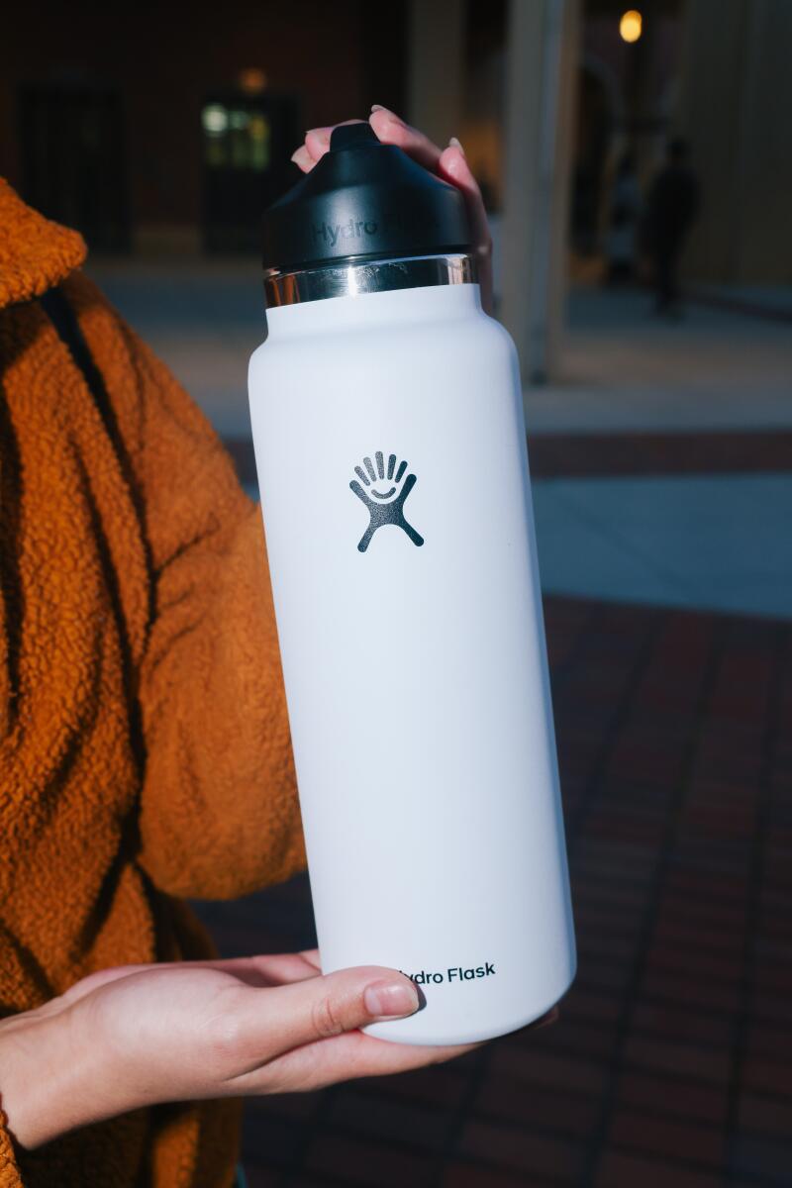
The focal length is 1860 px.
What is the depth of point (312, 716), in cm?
62.1
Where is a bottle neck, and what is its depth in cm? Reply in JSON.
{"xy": [375, 311], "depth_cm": 59.1}
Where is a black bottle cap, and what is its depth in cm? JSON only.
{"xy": [363, 208], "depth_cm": 59.3}
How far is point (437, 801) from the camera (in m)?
0.608
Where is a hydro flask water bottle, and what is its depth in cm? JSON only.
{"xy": [406, 601], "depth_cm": 59.6}
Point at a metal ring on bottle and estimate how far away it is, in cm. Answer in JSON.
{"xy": [366, 278], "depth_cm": 59.1}
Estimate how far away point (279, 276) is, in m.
0.611
